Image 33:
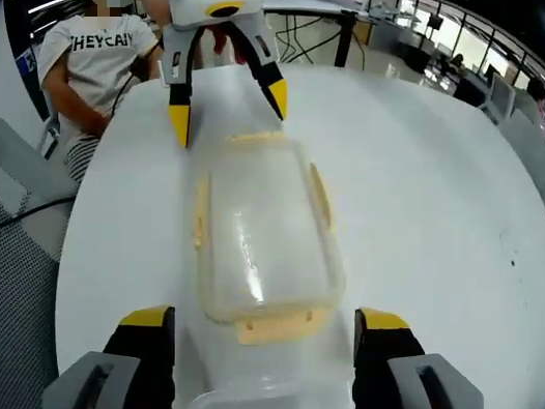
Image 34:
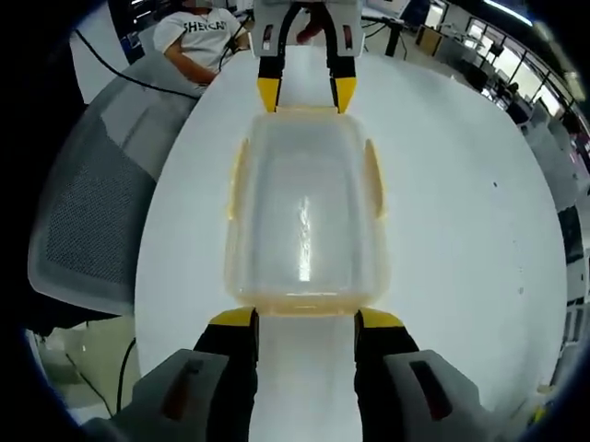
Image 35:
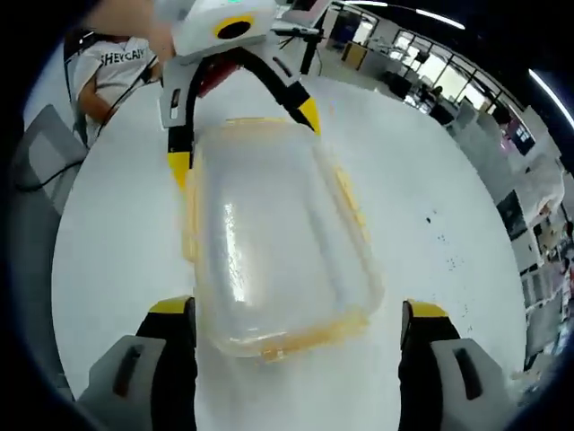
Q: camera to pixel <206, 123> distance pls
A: Close to 249 mm.
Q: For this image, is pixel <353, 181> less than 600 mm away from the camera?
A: yep
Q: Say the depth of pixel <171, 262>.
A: Pixel <171, 262> sits about 148 mm away.
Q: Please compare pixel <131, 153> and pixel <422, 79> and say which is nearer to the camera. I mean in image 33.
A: That would be pixel <131, 153>.
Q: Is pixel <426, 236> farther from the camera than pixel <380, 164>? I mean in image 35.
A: nope
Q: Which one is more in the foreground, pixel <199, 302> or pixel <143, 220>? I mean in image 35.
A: Looks like pixel <199, 302>.
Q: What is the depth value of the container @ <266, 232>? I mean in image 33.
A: Roughly 181 mm.
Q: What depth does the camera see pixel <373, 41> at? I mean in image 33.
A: The depth is 3198 mm.
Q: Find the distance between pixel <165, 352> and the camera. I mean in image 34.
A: It's 151 mm away.
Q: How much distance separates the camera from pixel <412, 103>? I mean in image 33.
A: That's 367 mm.
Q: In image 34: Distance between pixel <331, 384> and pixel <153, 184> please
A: Looks like 365 mm.
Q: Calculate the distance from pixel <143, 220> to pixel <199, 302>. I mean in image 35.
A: My estimate is 110 mm.
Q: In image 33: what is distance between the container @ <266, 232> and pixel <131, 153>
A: Roughly 198 mm.
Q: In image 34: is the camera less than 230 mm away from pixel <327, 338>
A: yep
